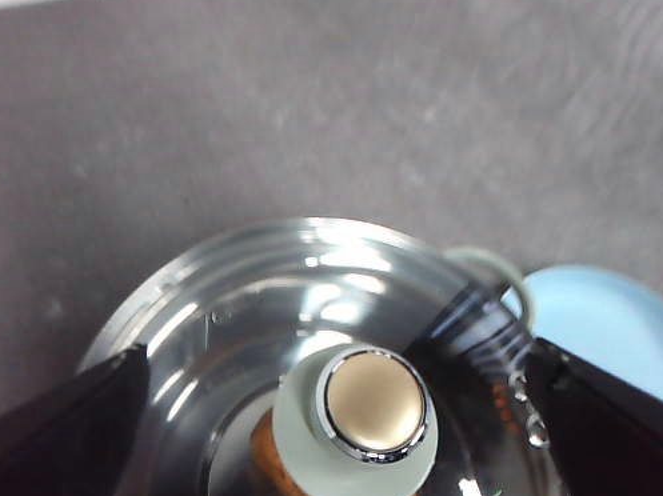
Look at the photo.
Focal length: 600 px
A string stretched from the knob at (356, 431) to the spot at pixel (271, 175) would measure 33.8cm.
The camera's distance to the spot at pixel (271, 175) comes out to 53.7cm.
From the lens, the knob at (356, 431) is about 23.3cm away.
